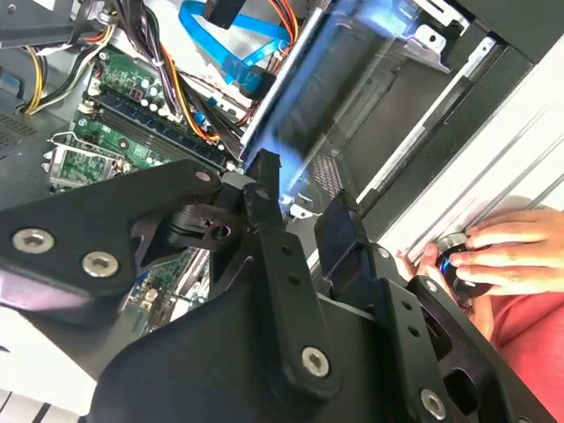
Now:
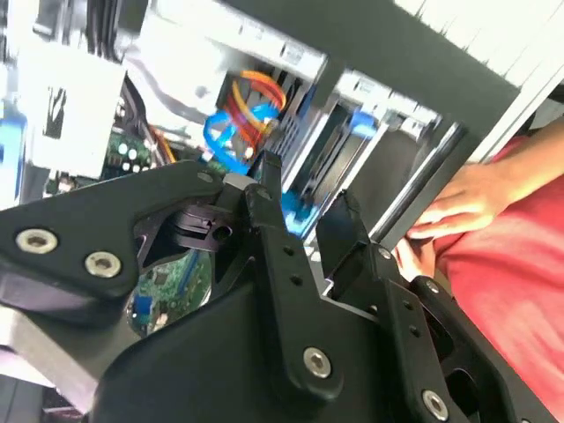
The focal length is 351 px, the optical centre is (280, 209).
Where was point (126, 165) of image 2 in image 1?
[144, 101]
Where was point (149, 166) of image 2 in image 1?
[162, 109]
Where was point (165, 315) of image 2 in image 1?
[155, 291]
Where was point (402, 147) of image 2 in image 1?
[428, 96]
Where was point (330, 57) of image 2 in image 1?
out of view
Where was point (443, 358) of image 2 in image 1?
on the gripper
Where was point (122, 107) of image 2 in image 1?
out of view
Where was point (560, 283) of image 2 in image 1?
out of view
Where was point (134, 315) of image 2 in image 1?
hidden
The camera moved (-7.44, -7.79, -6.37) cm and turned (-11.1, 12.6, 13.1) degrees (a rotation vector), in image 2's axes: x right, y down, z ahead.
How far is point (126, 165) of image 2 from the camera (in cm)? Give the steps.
Match in image 1: (144, 101)
Lens distortion: small
Corrected for the turn = (144, 101) rotated by (11.1, -12.6, -13.1) degrees = (-7, 53)
Shift in x = -7 − 126 = -133 px
Pixels from centre = -7 − 280 = -287 px
Depth = (focal length × move right − pixels from centre × move ahead) / shift = (351 × (-7.44) − (-287) × (-6.37)) / (-133) = (-2611.44 − 1828.19) / (-133) = -4439.63 / (-133) = 33.4 cm
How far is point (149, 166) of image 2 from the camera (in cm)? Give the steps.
Match in image 1: (162, 109)
Lens distortion: small
Corrected for the turn = (162, 109) rotated by (11.1, -12.6, -13.1) degrees = (21, 59)
Shift in x = 21 − 149 = -128 px
Pixels from centre = 21 − 280 = -259 px
Depth = (focal length × move right − pixels from centre × move ahead) / shift = (351 × (-7.44) − (-259) × (-6.37)) / (-128) = (-2611.44 − 1649.83) / (-128) = -4261.27 / (-128) = 33.3 cm
